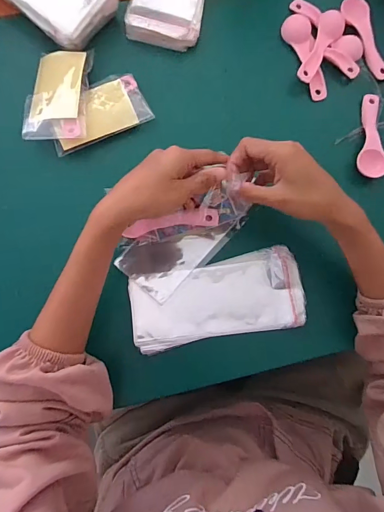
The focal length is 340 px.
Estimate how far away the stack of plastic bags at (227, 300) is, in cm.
36.6
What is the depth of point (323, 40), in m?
0.417
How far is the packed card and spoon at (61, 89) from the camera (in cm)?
38.5
